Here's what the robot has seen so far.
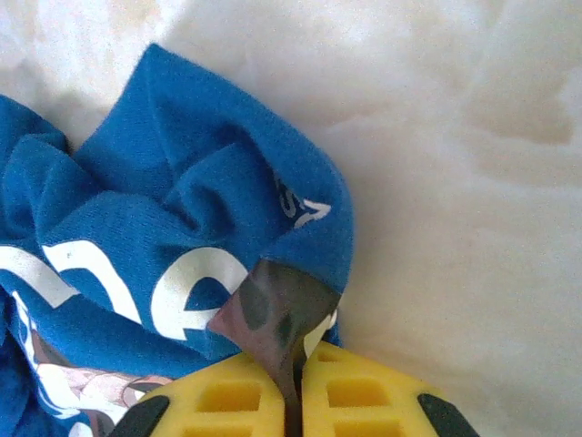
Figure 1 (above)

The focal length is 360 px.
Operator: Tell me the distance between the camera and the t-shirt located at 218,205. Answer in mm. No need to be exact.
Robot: Around 76 mm.
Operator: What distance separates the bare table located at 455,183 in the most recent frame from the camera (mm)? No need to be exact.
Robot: Around 61 mm.
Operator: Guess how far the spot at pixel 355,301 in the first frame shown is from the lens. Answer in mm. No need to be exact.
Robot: Around 82 mm.
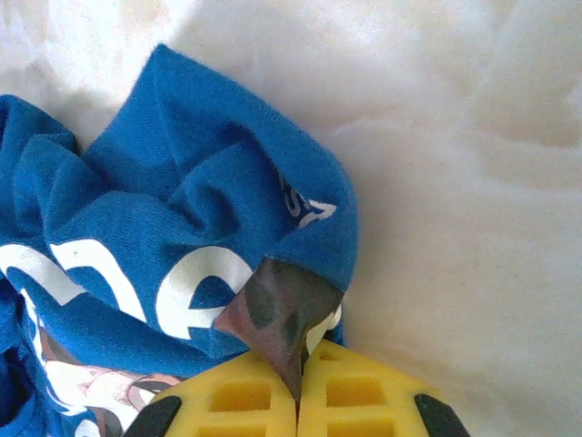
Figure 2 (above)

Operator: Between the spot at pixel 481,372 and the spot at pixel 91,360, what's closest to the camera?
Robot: The spot at pixel 481,372.
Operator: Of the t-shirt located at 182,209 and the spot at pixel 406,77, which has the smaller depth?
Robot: The spot at pixel 406,77.
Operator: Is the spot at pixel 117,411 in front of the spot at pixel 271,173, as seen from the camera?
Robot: Nope.
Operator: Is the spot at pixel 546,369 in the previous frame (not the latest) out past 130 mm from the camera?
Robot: Nope.
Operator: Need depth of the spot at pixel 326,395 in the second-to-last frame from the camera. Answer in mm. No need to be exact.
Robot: Around 64 mm.
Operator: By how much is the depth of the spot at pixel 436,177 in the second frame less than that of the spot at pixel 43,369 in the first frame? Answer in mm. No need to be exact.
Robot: 59 mm.
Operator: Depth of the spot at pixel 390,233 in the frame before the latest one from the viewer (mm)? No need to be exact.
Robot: Around 71 mm.
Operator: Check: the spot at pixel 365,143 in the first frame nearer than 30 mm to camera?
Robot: Nope.
